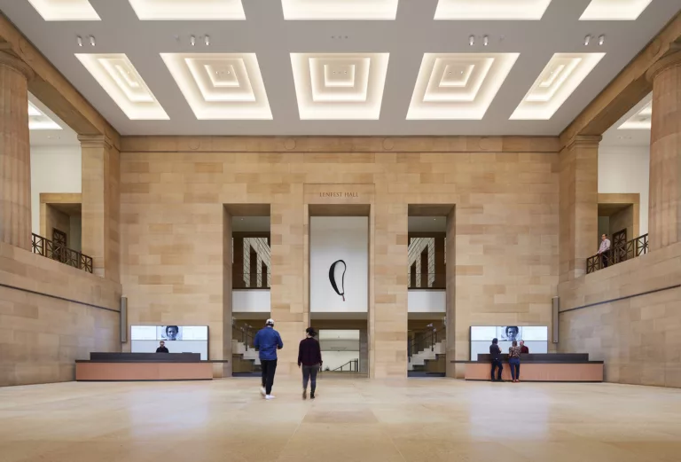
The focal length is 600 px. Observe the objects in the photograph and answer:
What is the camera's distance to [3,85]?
15523mm

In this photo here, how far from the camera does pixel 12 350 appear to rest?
14.9 m

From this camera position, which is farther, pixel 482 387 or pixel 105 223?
pixel 105 223

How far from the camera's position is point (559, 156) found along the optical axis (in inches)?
904

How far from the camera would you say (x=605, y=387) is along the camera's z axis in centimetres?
1550

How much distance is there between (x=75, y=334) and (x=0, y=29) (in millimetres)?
8982

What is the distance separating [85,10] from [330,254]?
17.2 meters

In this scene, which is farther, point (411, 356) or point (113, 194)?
point (411, 356)

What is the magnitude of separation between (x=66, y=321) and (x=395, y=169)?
41.2 feet

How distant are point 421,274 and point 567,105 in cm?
1363

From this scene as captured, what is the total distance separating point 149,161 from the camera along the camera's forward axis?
23.0 meters

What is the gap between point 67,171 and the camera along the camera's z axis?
2450 centimetres

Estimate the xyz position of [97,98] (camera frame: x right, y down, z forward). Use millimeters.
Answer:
(-7957, -4335, 19562)

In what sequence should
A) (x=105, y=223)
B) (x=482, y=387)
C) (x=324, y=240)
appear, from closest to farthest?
(x=482, y=387) → (x=105, y=223) → (x=324, y=240)

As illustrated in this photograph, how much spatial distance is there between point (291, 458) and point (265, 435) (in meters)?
1.32

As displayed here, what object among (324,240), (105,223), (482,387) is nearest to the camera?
(482,387)

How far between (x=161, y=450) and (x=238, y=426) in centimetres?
169

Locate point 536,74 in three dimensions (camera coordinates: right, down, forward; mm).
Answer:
(5954, -4752, 18156)

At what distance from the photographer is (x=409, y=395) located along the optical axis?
12.4 m

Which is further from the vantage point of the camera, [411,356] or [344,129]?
[411,356]

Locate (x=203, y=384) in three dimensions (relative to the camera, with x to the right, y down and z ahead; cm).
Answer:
(-378, 423, 1645)

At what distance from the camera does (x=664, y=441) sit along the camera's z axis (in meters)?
6.02

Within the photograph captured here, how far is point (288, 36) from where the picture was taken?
1602 centimetres
